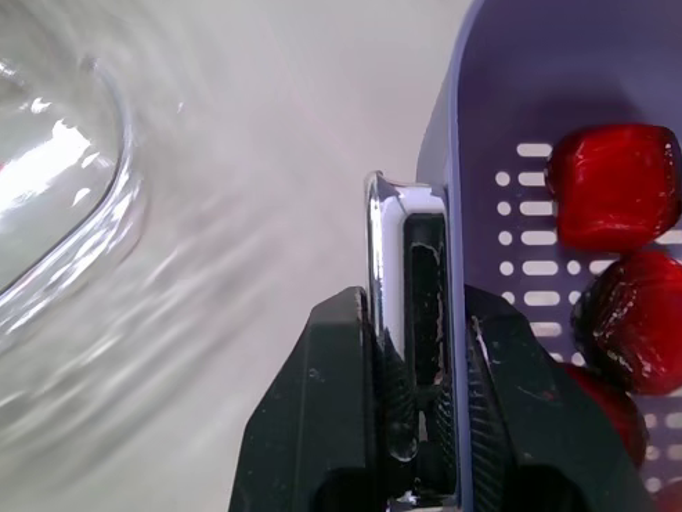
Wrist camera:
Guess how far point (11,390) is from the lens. I'd say 8.7 in.
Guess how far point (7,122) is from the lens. I'd say 9.6 in.
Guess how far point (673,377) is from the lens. I'd say 4.3 in.
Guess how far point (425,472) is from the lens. I'd say 2.8 in.
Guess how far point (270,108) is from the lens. I'd say 10.3 in.
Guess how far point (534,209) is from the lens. I'd say 5.0 in.
